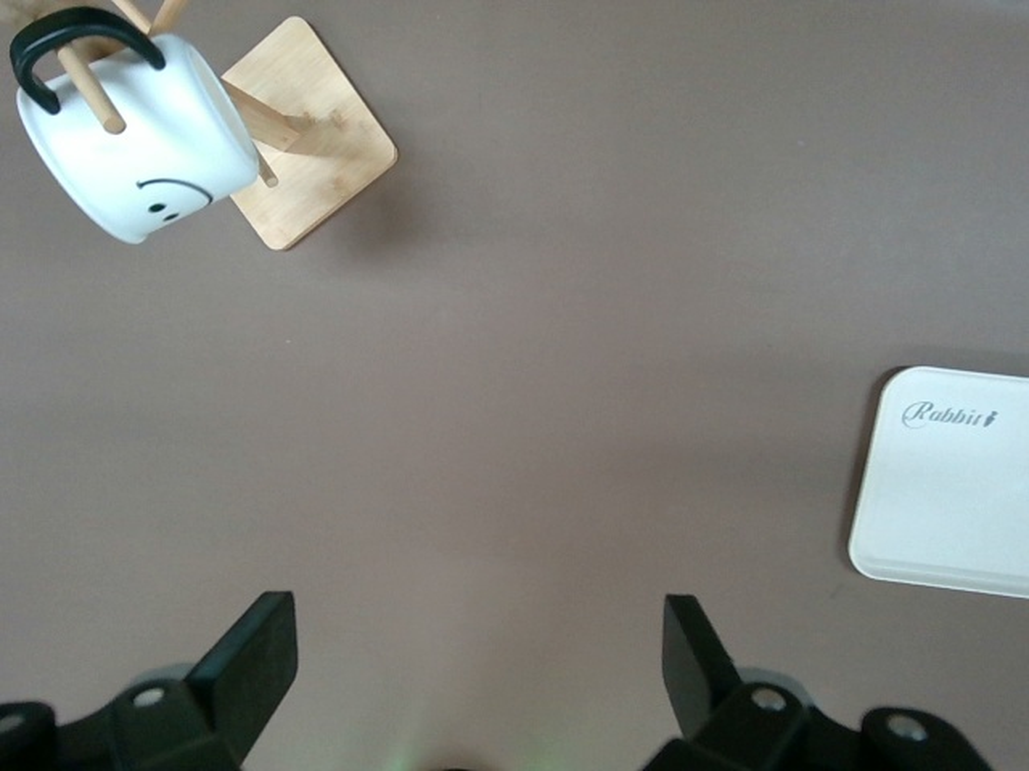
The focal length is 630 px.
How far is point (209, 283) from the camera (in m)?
0.64
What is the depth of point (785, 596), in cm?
65.0
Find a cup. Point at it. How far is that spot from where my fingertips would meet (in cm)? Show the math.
Where the fingertips would meet: at (480, 627), depth ≈ 16.4 cm
Cup: at (184, 153), depth ≈ 33.1 cm
Ahead = object depth − fingertip depth = 33.1 − 16.4 = 16.7 cm
Right of the fingertips ≈ -17.0 cm
Down from the fingertips ≈ -19.0 cm
Distance = √(ahead² + right² + down²) = √(16.7² + (-17.0)² + (-19.0)²) = 30.5 cm
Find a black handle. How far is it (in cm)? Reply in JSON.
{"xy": [55, 31], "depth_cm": 29.1}
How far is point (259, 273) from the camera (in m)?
0.63
